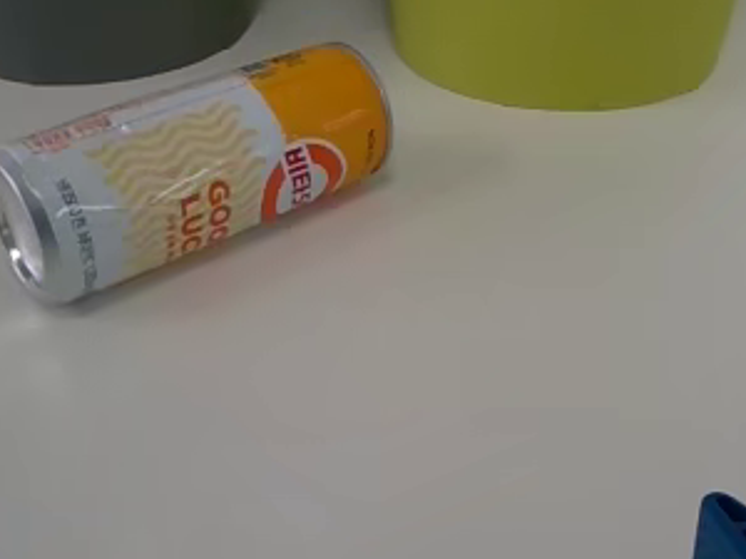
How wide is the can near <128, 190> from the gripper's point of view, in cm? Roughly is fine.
Approx. 5 cm
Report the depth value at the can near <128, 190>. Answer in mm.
Approx. 296 mm
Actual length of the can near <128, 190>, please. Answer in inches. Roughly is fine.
Approx. 5 in
